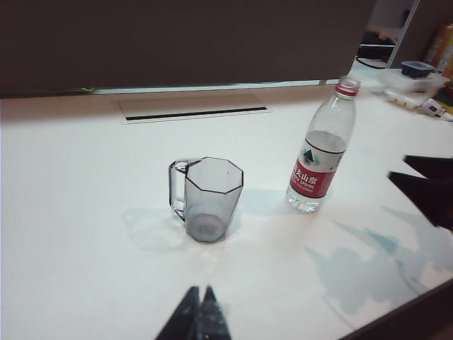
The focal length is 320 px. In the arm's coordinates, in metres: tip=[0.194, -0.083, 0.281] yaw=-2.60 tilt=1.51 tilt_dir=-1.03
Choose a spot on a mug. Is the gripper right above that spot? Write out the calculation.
Mug: at (213, 180)
Where the gripper would land: below the picture
Offset right in the picture ≈ -0.001 m
Offset up in the picture ≈ 0.328 m
Picture right, in the arm's axes = (cos(yaw), sin(yaw)) = (cos(-2.60), sin(-2.60)) = (-0.857, -0.516)
Picture up, in the arm's axes = (-sin(yaw), cos(yaw)) = (0.516, -0.857)
Move = offset right × picture right + offset up × picture up = -0.001 × (-0.857, -0.516) + 0.328 × (0.516, -0.857) = (0.170, -0.281) m
New position = tip + move = (0.194, -0.083) + (0.170, -0.281) = (0.364, -0.364) m
Distance to move = √(0.170² + (-0.281)²) = 0.328 m
Lined up (within 0.02 m)? 0.328 ≥ 0.02, so no
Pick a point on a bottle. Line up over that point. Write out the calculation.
Bottle: at (329, 132)
Where the gripper would land: below the picture
Offset right in the picture ≈ 0.158 m
Offset up in the picture ≈ 0.365 m
Picture right, in the arm's axes = (cos(yaw), sin(yaw)) = (cos(-2.60), sin(-2.60)) = (-0.857, -0.516)
Picture up, in the arm's axes = (-sin(yaw), cos(yaw)) = (0.516, -0.857)
Move = offset right × picture right + offset up × picture up = 0.158 × (-0.857, -0.516) + 0.365 × (0.516, -0.857) = (0.053, -0.394) m
New position = tip + move = (0.194, -0.083) + (0.053, -0.394) = (0.247, -0.477) m
Distance to move = √(0.053² + (-0.394)²) = 0.398 m
Lined up to begin with (within 0.02 m)? 0.398 ≥ 0.02, so no
